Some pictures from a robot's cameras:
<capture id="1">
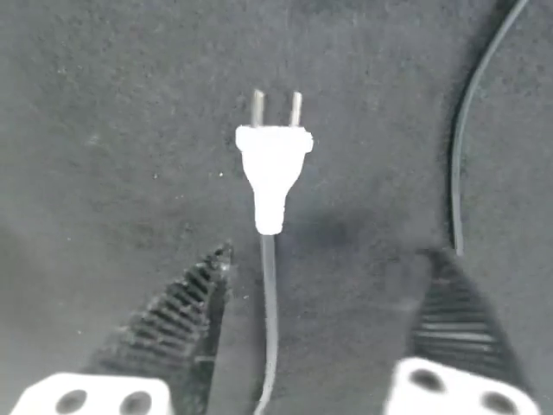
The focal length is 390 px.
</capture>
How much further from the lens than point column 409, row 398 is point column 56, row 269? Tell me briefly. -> Approximately 11.0cm.
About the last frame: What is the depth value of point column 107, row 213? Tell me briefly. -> 16.4cm.
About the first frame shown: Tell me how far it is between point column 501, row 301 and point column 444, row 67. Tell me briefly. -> Approximately 9.9cm.
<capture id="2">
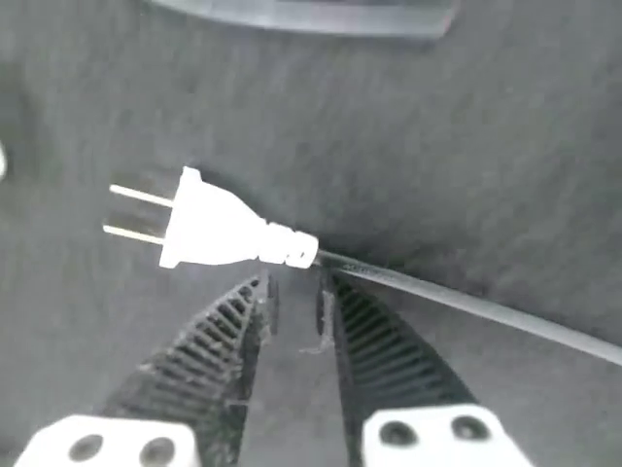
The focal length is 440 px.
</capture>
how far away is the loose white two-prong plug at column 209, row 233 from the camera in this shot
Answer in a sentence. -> That's 11.5cm.
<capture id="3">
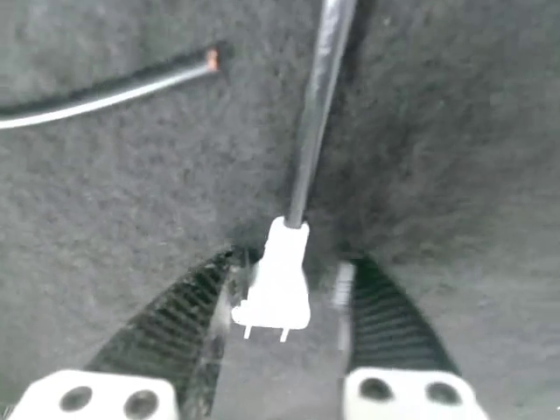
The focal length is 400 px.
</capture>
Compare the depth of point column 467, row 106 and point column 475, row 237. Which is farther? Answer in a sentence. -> Point column 475, row 237, it's more distant.
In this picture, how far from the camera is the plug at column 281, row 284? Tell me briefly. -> Roughly 11.2cm from the viewpoint.
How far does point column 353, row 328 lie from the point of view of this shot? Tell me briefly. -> About 9.0cm from the camera.
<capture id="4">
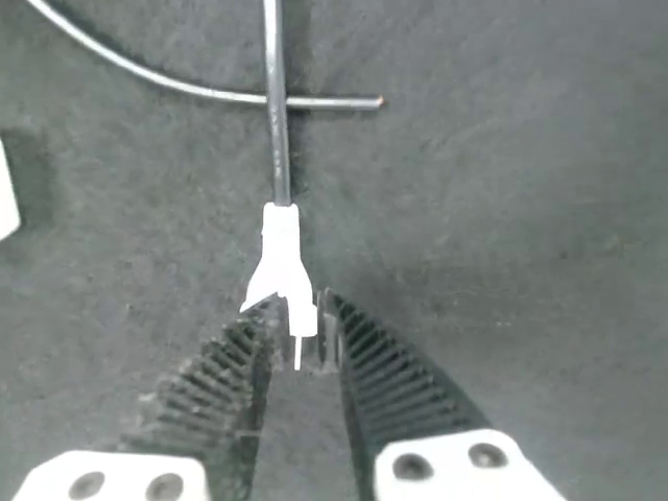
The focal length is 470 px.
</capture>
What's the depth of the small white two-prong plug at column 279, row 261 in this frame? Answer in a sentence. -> The small white two-prong plug at column 279, row 261 sits about 13.2cm away.
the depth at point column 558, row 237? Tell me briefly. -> Roughly 14.0cm.
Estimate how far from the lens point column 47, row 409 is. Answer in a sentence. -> It's 16.6cm away.
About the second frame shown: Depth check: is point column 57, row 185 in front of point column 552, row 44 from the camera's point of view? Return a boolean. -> False
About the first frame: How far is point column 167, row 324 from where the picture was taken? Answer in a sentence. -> Point column 167, row 324 sits about 9.2cm away.
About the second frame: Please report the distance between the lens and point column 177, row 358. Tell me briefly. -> Roughly 9.4cm.
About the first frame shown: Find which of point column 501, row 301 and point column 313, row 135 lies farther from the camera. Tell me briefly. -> Looks like point column 501, row 301.
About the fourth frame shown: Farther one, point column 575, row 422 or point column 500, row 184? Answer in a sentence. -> That's point column 575, row 422.
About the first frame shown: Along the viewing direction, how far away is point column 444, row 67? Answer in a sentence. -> It's 12.4cm away.
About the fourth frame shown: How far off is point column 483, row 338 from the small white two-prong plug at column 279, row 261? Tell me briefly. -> Estimated: 7.2cm.
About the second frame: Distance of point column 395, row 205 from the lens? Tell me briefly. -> About 10.9cm.
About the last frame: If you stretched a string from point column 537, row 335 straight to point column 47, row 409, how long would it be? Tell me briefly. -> About 16.8cm, straight-line.
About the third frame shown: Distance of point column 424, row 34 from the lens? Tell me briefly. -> 6.6cm.
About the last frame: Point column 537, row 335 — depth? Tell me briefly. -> 15.3cm or so.
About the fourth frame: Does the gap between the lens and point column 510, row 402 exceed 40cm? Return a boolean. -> False
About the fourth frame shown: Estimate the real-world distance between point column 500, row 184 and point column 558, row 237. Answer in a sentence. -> I'd say 2.5cm.
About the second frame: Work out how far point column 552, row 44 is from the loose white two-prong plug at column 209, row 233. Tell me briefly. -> ~8.7cm
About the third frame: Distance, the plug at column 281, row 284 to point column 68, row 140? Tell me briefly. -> Approximately 6.5cm.
